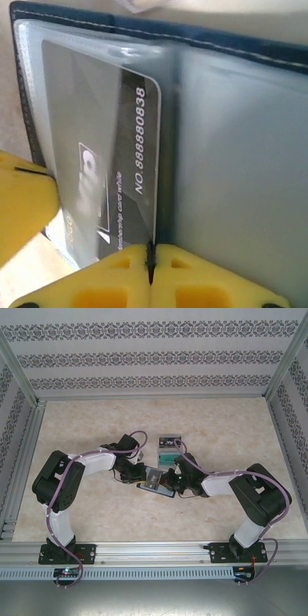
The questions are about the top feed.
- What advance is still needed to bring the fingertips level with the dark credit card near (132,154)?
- It's 0.010 m.
